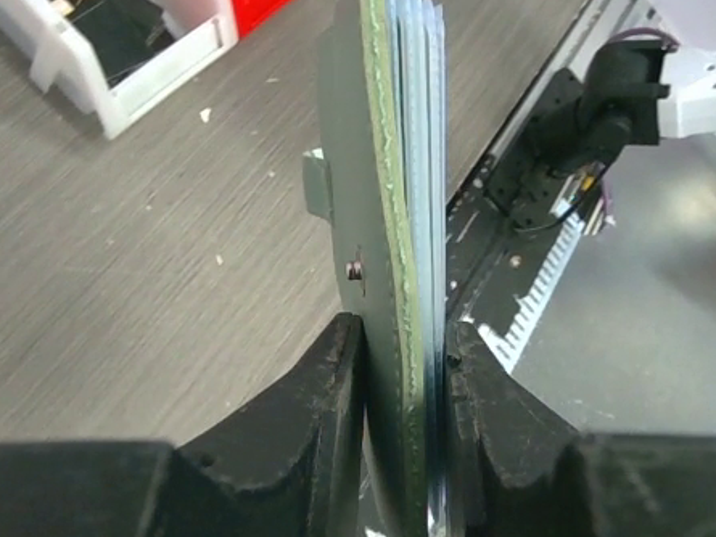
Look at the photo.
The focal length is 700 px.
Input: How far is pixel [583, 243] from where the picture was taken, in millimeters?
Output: 682
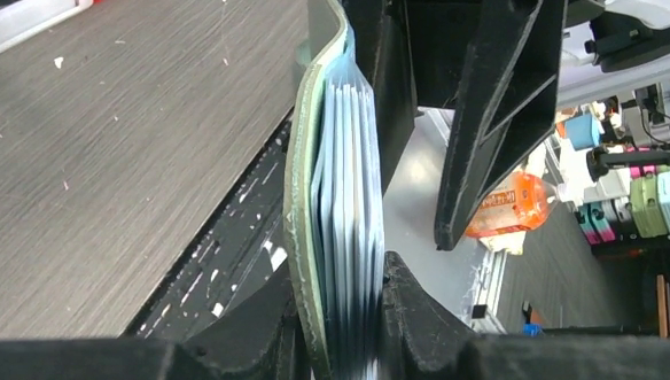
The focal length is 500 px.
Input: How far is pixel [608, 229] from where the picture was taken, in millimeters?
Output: 4776
